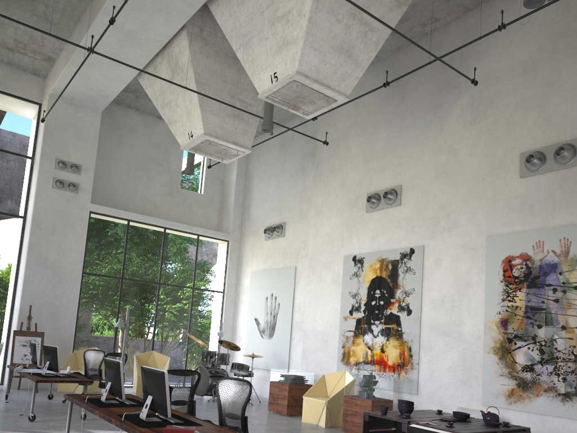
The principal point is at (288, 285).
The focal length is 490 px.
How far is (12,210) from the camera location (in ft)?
98.3

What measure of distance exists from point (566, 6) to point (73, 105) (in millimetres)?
11920

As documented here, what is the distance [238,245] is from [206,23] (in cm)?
757

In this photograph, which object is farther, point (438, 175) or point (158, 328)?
point (158, 328)

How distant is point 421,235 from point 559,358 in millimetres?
3619

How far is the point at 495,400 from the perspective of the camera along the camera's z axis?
8.50 meters

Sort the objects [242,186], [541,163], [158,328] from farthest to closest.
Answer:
[158,328]
[242,186]
[541,163]

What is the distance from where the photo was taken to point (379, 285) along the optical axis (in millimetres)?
10964

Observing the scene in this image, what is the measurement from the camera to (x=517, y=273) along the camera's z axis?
849cm

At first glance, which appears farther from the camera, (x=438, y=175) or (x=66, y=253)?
(x=66, y=253)

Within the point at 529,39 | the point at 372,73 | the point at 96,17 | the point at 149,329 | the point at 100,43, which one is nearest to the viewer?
the point at 529,39

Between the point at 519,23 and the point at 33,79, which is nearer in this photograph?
the point at 519,23

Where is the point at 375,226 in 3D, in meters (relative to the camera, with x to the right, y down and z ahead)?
(1.99, -1.35, 11.33)

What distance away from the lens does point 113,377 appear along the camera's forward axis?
6.32 meters

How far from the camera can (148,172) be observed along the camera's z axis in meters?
15.8

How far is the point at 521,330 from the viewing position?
8299 mm

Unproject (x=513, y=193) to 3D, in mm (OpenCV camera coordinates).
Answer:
(3975, -1623, 8762)

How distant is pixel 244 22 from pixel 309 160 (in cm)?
593

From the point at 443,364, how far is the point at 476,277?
1.77 m

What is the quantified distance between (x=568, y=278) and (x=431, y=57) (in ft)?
18.7

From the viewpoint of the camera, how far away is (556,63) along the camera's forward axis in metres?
8.43

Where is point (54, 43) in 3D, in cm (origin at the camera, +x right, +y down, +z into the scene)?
(-577, -598, 1222)

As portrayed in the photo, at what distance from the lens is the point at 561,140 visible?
820cm
